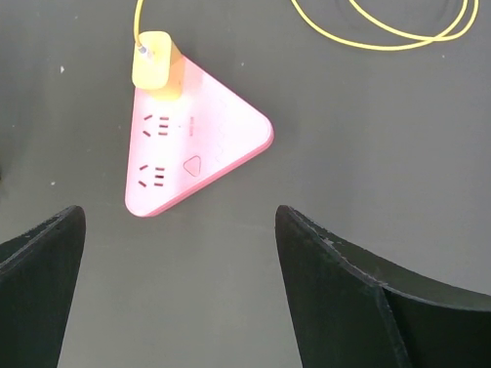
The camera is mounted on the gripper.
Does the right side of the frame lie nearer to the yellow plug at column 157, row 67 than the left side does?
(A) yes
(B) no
(B)
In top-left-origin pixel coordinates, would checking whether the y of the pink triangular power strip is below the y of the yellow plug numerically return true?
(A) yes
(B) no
(B)
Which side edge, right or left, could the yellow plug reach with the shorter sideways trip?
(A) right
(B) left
(B)
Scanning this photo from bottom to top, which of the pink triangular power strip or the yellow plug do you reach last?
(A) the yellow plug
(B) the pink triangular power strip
(A)
